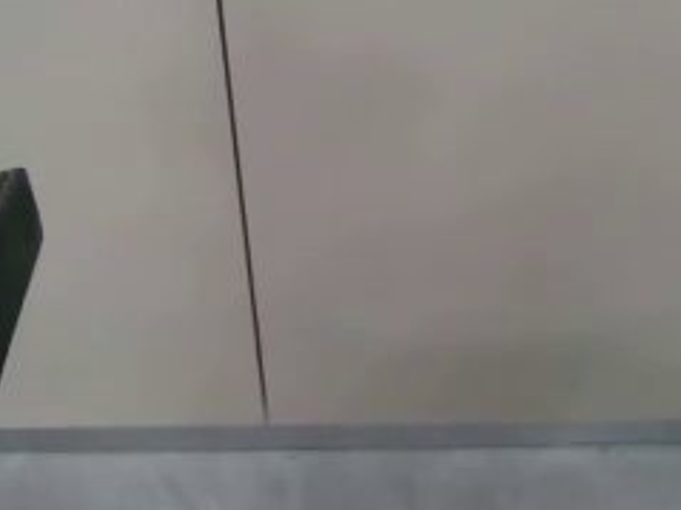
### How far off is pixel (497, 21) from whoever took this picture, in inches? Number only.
18.6

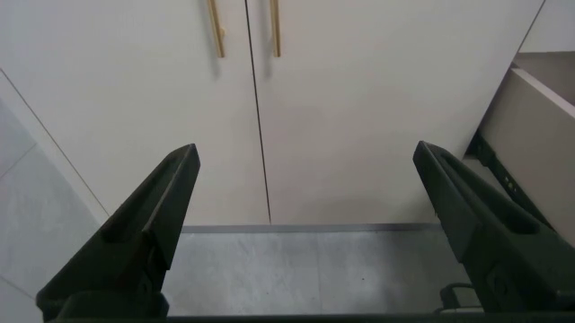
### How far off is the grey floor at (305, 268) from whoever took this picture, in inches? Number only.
28.9

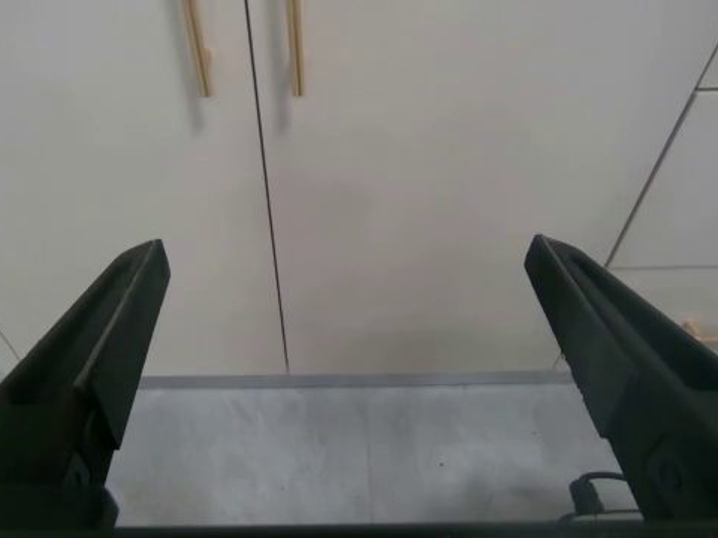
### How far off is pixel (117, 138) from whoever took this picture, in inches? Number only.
17.0

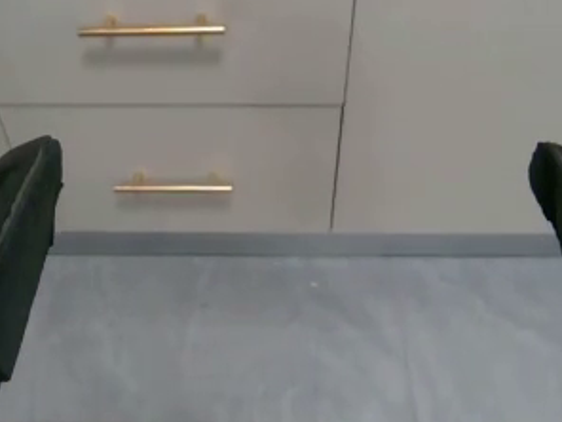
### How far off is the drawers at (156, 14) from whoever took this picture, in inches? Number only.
23.4

